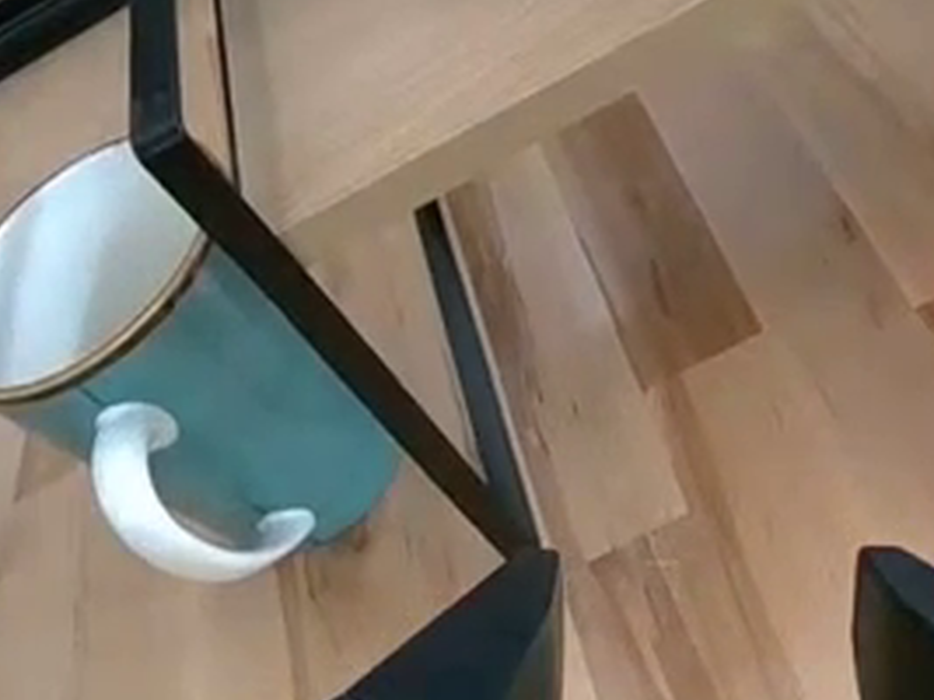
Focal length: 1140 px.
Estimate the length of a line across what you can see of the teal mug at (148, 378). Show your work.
Physical span: about 13.3 cm
Edge pixels: (4, 223), (301, 543)
Span in pixels = sqrt((301 - 4)^2 + (543 - 223)^2) = 437 px
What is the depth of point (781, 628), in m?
0.307
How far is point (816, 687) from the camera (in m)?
0.294
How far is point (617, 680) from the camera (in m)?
0.317
